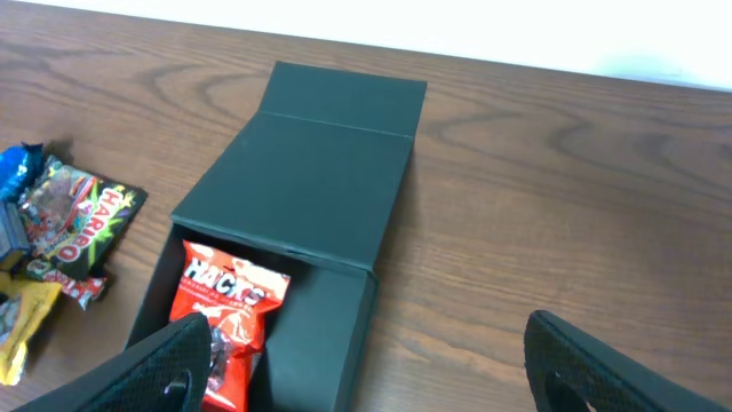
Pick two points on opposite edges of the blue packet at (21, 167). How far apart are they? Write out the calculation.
True size ≈ 6.0 cm
Opposite edges: (21, 145), (21, 193)
Apparent size = 193 - 145 = 48 px
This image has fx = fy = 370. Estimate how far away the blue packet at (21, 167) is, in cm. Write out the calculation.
Depth = focal length × true size / apparent size = 370 × 6.0 / 48 = 46.2 cm
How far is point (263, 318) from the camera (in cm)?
36.6
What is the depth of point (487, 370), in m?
0.352
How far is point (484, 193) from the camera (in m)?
0.402
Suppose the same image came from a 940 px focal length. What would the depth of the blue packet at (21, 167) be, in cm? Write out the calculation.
Depth = focal length × true size / apparent size = 940 × 6.0 / 48 = 117.5 cm
